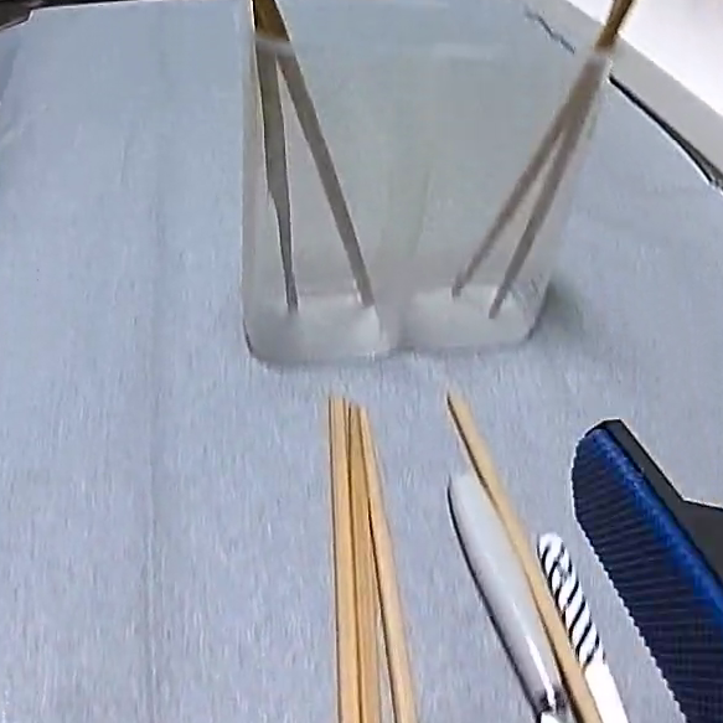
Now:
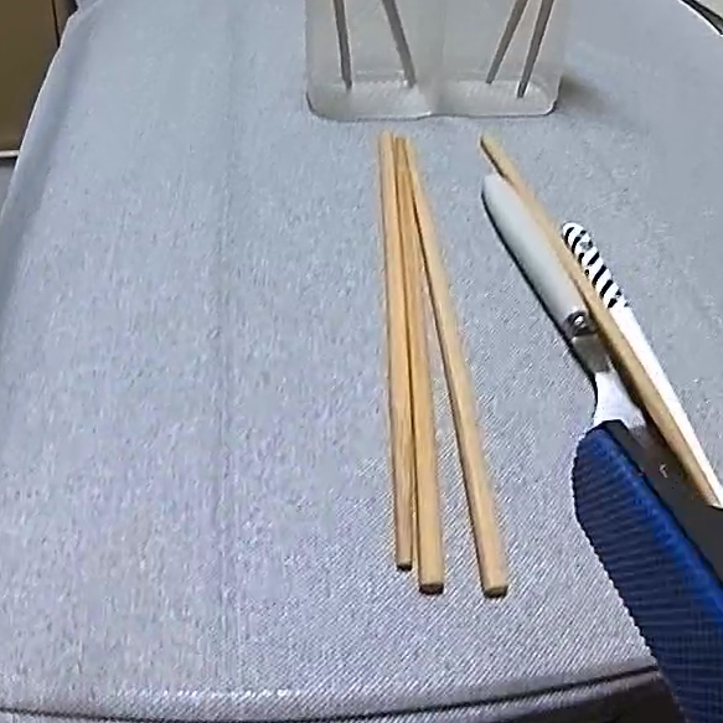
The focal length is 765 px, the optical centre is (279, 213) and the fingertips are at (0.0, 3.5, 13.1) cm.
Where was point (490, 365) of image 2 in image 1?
out of view
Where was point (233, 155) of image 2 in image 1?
[158, 437]
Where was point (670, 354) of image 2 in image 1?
[644, 712]
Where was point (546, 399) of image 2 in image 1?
out of view
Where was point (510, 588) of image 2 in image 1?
out of view
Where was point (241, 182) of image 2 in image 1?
[167, 486]
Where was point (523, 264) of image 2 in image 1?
[494, 610]
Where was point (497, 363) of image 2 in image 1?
out of view
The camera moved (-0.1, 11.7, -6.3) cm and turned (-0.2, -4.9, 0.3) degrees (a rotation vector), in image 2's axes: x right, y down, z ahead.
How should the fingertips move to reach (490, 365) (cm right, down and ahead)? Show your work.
Same point in image 1: out of view, so can't triangulate
Estimated depth ≈ 25.1 cm
Right of the camera ≈ 7.2 cm
Down from the camera ≈ 5.2 cm
From the fingertips = (right, down, depth) - fingertips = (7.2, 5.2, 25.1) - (0.0, 3.5, 13.1) = (7.2, 1.7, 12.0) cm
Between the fingers? no
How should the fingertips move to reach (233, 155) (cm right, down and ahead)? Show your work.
Same point in image 1: (158, 437)
Lens distortion: small
Corrected for the turn = (158, 437) rotated by (0.2, 4.9, -0.3) degrees = (226, 432)
Shift in y = 432 - 155 = 277 px
Pixels from centre = 432 - 213 = 219 px
Depth = (focal length * move down - pixels from centre * move ahead) / shift = (765 * 11.7 - 219 * (-6.3)) / 277 = (8950.5 - (-1379.7)) / 277 = 10330.2 / 277 = 37.3 cm
Right of the camera = (x - centre x) * depth / focal length = (233 - 279) * 37.3 / 765 = -2.2 cm
Down from the camera = (y - centre y) * depth / focal length = (155 - 213) * 37.3 / 765 = -2.8 cm
From the fingertips = (right, down, depth) - fingertips = (-2.2, -2.8, 37.3) - (0.0, 3.5, 13.1) = (-2.2, -6.3, 24.2) cm
Between the fingers? no
